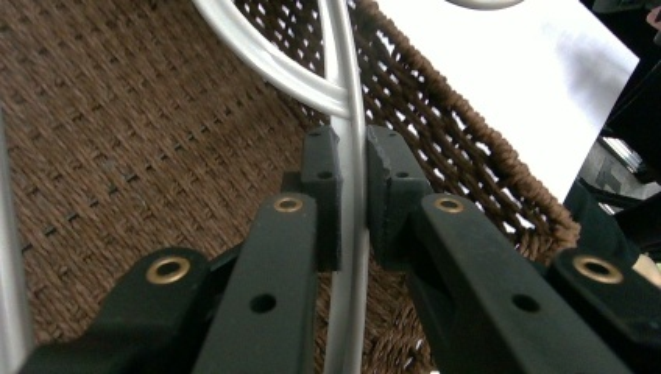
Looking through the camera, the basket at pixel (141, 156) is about 215 mm away.
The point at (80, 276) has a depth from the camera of 185 mm.
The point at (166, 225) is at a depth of 208 mm.
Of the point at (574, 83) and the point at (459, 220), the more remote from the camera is the point at (574, 83).
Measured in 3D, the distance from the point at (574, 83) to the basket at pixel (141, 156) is 501 mm.
